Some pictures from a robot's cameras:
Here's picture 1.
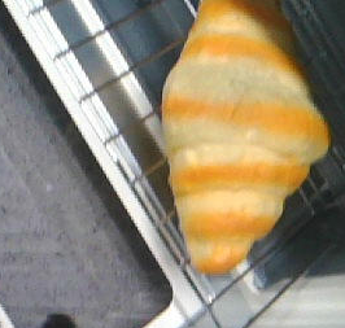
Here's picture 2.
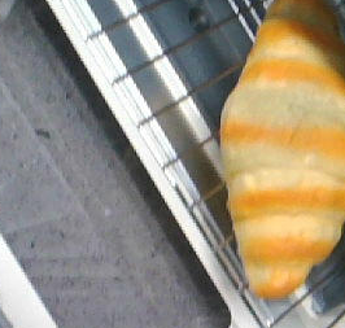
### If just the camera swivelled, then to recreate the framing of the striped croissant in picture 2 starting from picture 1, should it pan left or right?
left

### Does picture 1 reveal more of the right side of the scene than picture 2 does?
yes

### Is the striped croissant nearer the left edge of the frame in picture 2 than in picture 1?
no

